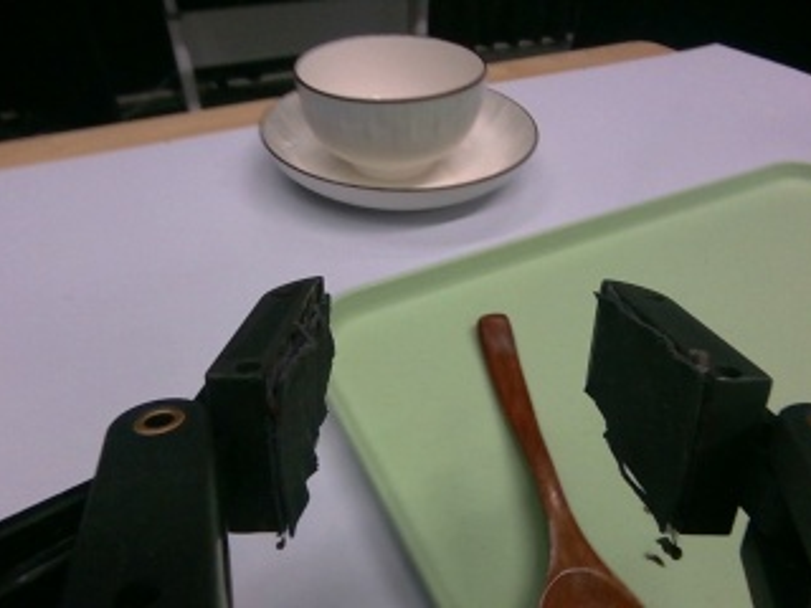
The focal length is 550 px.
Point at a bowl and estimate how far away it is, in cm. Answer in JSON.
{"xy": [353, 74], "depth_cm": 36.0}
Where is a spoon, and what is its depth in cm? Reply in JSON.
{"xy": [584, 583], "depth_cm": 16.3}
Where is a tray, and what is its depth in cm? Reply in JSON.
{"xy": [799, 259], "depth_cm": 31.2}
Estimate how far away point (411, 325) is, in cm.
26.0
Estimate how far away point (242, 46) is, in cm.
161.9
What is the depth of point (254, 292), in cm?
28.1
